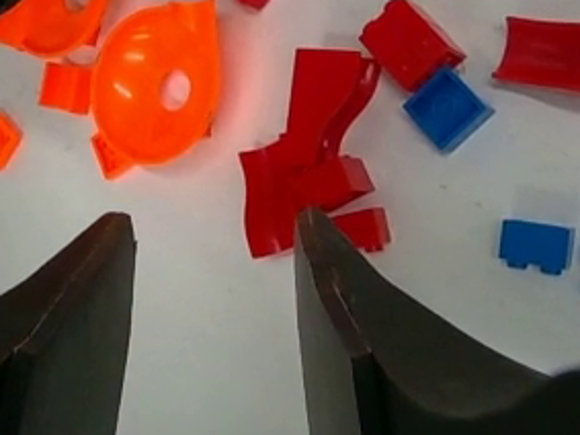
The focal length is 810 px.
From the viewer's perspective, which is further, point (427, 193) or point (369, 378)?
point (427, 193)

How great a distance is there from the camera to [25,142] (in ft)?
0.940

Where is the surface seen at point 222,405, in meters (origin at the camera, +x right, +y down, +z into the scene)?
(-0.020, 0.055, 0.248)

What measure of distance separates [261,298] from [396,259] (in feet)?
0.143

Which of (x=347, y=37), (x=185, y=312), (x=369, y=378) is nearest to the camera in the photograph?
(x=369, y=378)

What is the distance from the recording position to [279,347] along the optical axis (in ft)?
0.783

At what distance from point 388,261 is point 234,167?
5.5 cm

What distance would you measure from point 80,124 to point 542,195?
0.154 meters

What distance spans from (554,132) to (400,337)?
12.8 cm

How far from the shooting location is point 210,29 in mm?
228

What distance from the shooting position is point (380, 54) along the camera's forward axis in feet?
0.677

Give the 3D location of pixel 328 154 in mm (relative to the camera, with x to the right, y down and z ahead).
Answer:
(10, -17, 222)

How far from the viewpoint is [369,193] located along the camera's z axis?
225 millimetres

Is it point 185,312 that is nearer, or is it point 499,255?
point 499,255

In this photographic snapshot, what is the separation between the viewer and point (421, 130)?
8.55 inches

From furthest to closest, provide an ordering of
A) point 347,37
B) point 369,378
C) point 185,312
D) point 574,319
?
point 185,312 > point 347,37 > point 574,319 > point 369,378

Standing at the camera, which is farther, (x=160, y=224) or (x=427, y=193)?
(x=160, y=224)

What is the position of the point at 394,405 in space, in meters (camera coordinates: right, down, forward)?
(0.008, 0.014, 0.065)

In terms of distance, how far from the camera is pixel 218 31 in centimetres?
24.7

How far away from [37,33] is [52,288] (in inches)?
7.20

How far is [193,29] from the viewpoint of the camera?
23.2 centimetres

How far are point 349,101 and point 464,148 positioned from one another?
3.2 cm

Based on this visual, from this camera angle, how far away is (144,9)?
0.237 m
